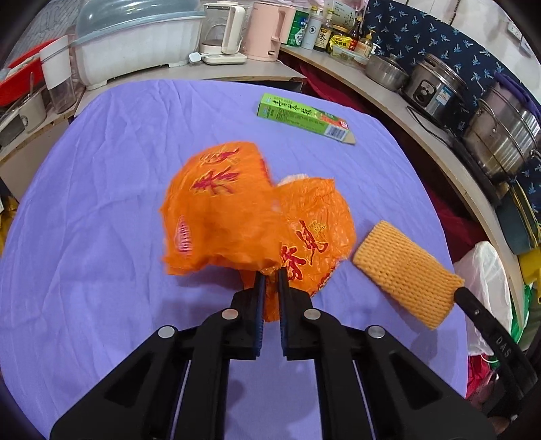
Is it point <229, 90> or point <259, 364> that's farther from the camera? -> point <229, 90>
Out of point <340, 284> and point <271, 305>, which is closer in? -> point <271, 305>
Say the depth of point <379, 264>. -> about 7 inches
